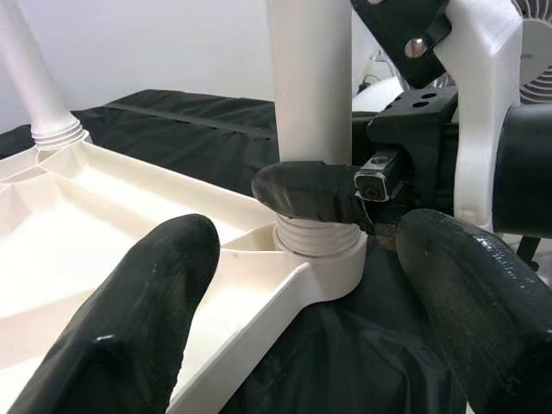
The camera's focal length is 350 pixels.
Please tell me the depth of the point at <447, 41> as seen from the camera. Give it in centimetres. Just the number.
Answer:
9.5
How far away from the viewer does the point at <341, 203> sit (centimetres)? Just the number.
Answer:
12.6
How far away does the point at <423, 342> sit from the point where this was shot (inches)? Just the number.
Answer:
6.2
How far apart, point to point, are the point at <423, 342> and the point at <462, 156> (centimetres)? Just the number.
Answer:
9.5
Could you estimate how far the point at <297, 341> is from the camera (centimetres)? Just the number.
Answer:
16.7
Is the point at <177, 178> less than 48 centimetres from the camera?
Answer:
Yes.
